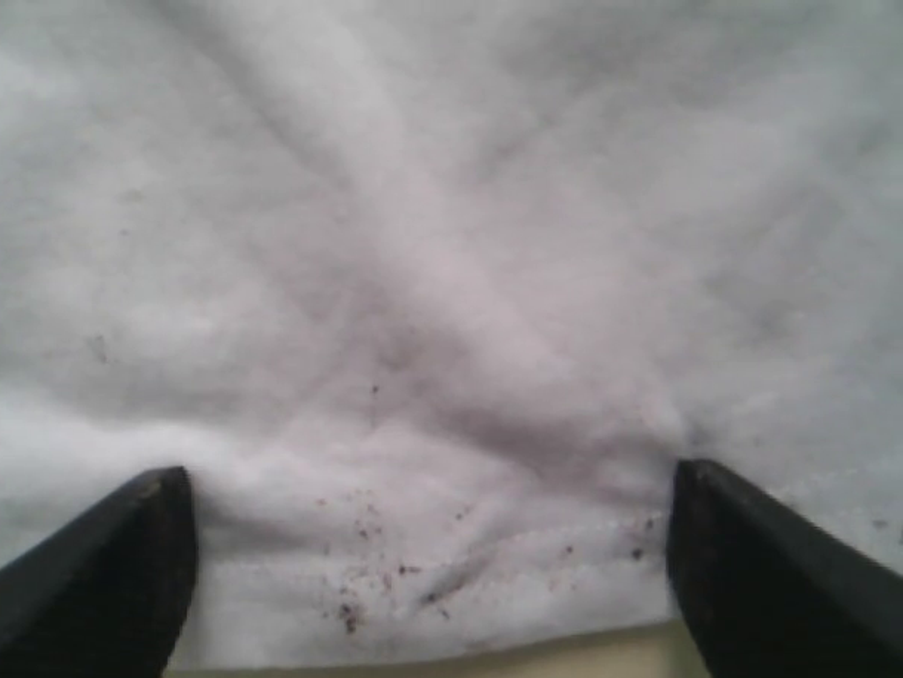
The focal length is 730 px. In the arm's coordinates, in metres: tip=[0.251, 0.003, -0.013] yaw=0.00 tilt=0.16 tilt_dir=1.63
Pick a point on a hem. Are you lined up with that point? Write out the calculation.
Hem: pixel (401, 595)
Going straight down, the gripper lands at: (436, 517)
Gap right in the image ≈ -0.006 m
Gap up in the image ≈ -0.013 m
Image right, in the arm's axes = (cos(yaw), sin(yaw)) = (cos(0.00), sin(0.00)) = (1.000, 0.000)
Image up, in the arm's axes = (-sin(yaw), cos(yaw)) = (0.000, 1.000)
Move = gap right × image right + gap up × image up = -0.006 × (1.000, 0.000) + (-0.013) × (0.000, 1.000) = (-0.006, -0.013) m
Target = tip + move = (0.251, 0.003) + (-0.006, -0.013) = (0.245, -0.010) m
Length of the move = √((-0.006)² + (-0.013)²) = 0.014 m
Lined up (within 0.02 m)? 0.014 < 0.02, so yes
